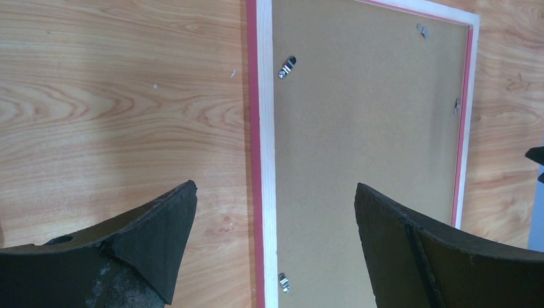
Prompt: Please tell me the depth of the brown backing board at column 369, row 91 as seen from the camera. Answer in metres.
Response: 0.312 m.

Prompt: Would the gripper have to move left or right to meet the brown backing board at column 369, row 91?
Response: Right.

